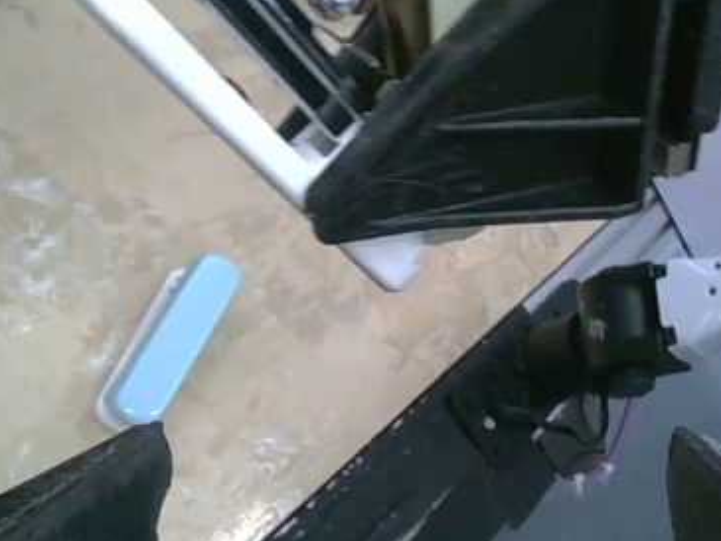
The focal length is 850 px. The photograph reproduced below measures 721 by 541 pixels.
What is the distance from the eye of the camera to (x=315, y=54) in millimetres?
190

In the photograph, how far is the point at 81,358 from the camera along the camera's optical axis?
19.11 inches

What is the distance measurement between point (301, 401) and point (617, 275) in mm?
235

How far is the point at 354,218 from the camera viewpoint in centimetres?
19.3

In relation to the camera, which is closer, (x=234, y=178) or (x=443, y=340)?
(x=234, y=178)

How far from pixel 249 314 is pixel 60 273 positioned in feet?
0.383

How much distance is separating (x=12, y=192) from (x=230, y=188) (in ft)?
0.440

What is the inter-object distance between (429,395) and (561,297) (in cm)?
18.4

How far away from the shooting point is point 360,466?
561 mm

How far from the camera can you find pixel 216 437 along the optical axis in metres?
0.515

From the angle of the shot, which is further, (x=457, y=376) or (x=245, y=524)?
(x=457, y=376)

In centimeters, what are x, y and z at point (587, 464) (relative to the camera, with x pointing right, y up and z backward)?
(18.6, -15.9, -66.9)

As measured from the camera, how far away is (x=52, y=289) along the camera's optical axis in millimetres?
488

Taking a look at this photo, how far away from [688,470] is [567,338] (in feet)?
1.699

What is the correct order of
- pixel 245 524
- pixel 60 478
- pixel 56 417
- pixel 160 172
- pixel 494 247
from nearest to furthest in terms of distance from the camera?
pixel 60 478 → pixel 56 417 → pixel 245 524 → pixel 160 172 → pixel 494 247

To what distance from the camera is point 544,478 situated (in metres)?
0.647

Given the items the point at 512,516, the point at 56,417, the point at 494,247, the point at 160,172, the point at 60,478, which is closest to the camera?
the point at 60,478

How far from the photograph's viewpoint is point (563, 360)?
0.632 metres

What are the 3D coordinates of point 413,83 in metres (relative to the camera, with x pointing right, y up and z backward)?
(0.012, 0.040, -0.186)

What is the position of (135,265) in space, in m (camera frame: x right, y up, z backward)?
(-0.130, 0.002, -0.520)

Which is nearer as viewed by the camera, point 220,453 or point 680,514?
point 680,514

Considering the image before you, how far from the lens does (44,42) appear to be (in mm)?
533

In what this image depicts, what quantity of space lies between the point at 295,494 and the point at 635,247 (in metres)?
0.460
